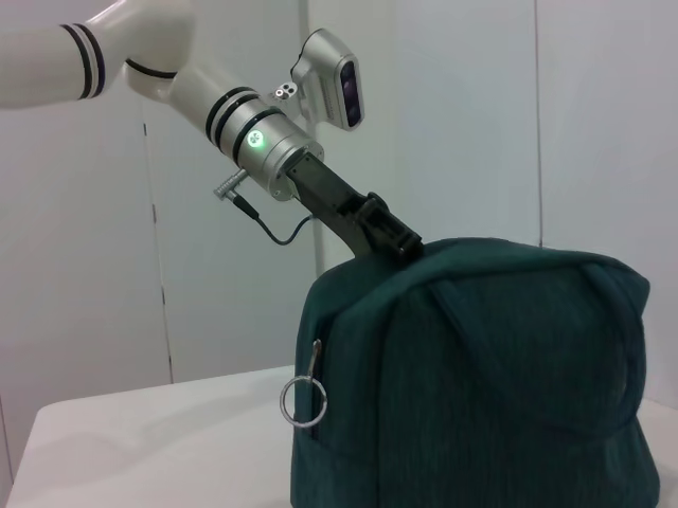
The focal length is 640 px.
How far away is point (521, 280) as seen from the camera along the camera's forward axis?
1.181 ft

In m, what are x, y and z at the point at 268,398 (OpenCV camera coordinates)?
(-0.086, 0.159, 0.715)

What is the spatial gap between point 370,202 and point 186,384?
452 mm

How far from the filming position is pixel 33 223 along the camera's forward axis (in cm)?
134.7

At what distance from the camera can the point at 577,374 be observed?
0.343 meters

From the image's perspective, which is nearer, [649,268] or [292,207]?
[649,268]

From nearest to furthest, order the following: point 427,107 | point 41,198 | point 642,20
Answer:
1. point 642,20
2. point 427,107
3. point 41,198

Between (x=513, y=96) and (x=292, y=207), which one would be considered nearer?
(x=513, y=96)

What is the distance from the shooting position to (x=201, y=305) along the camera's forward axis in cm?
145.9

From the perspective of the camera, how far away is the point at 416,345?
13.36 inches

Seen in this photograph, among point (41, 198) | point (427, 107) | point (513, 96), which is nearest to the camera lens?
point (513, 96)

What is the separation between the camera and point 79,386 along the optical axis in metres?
1.408

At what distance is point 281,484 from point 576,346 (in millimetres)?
283

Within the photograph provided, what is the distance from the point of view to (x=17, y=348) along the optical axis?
1.366 meters

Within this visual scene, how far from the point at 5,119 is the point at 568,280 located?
127.6 cm

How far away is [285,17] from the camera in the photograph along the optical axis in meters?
1.368

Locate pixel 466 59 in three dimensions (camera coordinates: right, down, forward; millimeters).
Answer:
(154, -251, 824)

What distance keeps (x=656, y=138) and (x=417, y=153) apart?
1.472 feet

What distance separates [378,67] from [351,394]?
0.814 m

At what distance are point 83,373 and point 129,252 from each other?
28.1cm

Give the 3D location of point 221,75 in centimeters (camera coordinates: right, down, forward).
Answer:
(-9.4, -13.7, 48.8)

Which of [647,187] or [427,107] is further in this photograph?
[427,107]

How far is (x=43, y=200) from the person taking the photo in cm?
134.7
